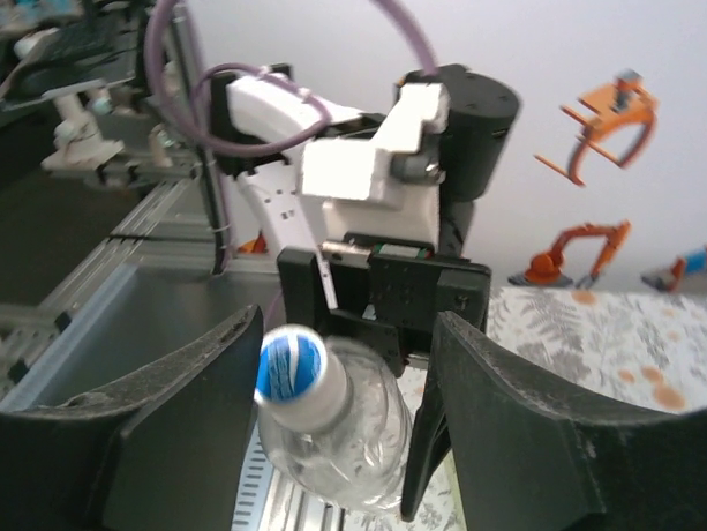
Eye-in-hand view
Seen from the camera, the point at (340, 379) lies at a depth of 16cm.
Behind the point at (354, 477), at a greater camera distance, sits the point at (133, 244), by 79cm.
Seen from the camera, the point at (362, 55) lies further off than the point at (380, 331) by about 41cm.
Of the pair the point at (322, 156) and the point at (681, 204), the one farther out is the point at (681, 204).
